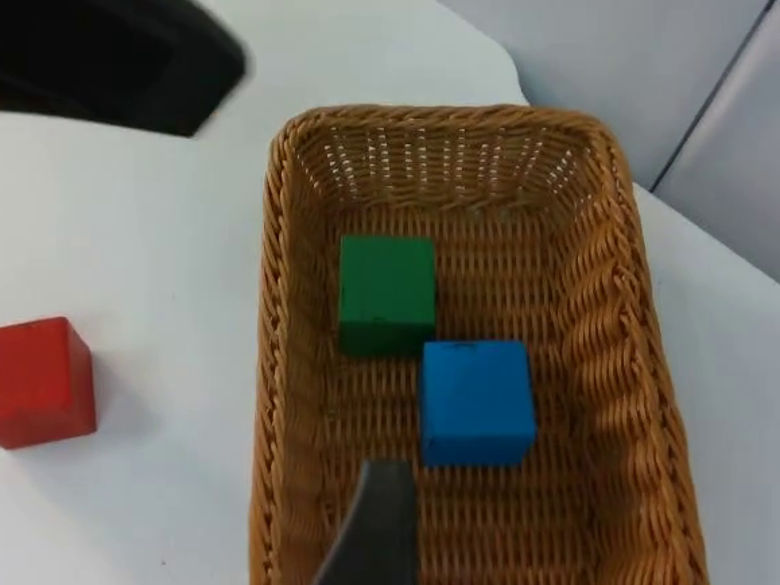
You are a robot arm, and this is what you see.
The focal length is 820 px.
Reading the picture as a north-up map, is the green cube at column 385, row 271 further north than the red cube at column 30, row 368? yes
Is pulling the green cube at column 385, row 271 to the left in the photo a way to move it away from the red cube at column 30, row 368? no
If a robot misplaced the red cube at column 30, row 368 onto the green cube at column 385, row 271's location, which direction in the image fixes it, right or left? left
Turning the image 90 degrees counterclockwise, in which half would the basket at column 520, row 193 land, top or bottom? top
